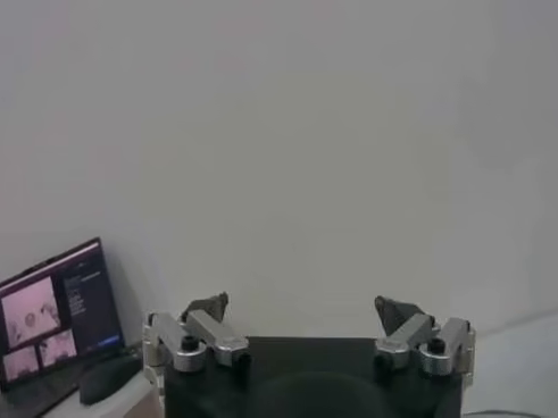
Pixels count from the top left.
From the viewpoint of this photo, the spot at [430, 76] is 64.0 centimeters away.
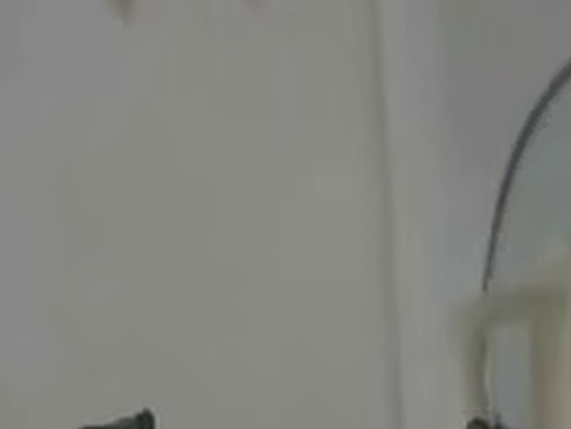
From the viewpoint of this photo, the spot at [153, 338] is 59.2 centimeters away.
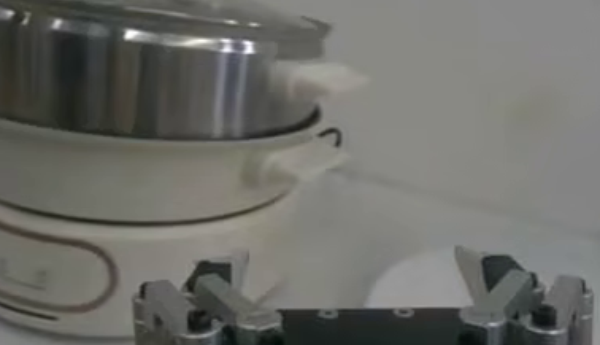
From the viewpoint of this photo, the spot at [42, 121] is 30.2 centimeters away.
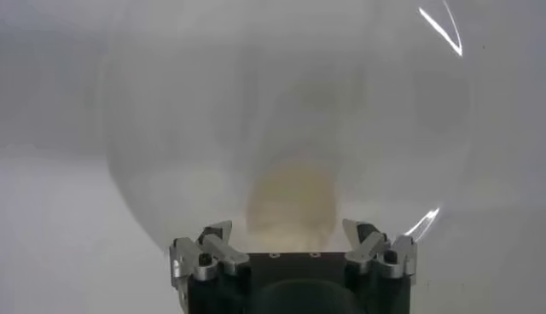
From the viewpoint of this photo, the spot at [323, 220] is 26.3 centimeters away.
